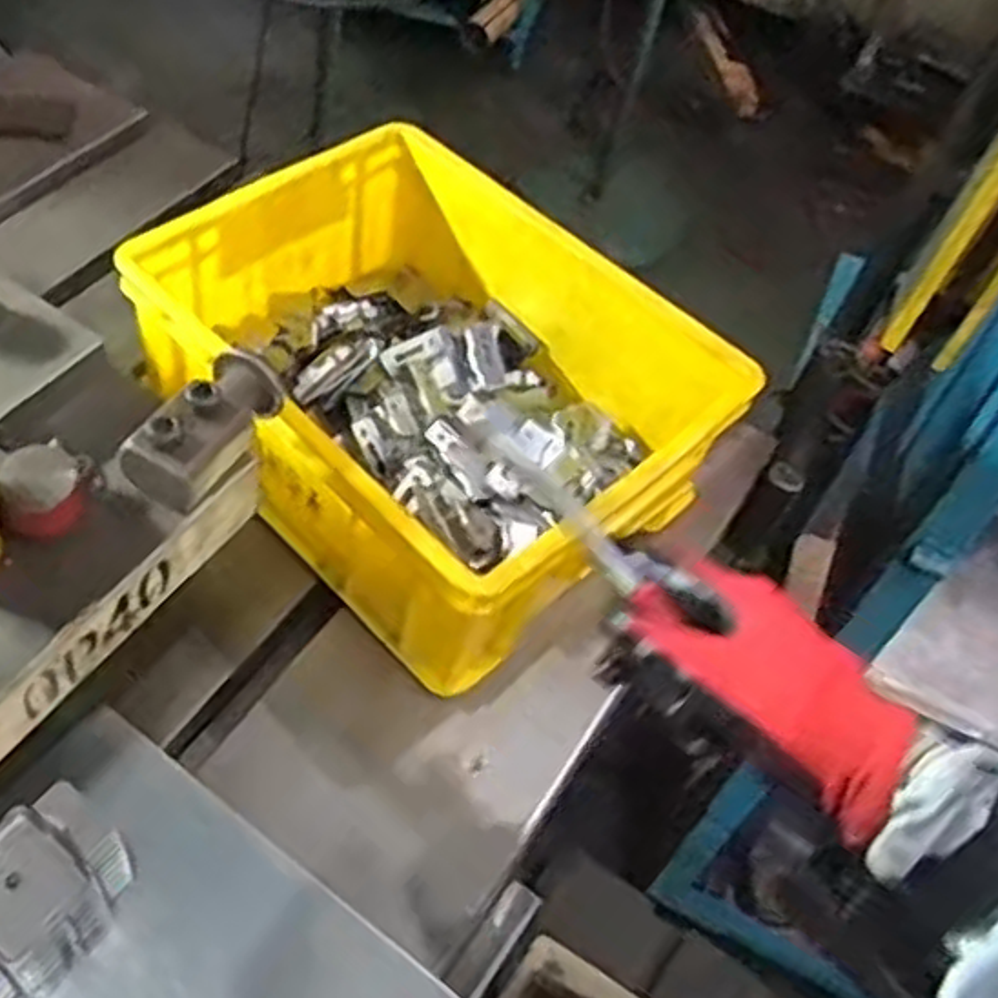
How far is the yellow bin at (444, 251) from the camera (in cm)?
70.5
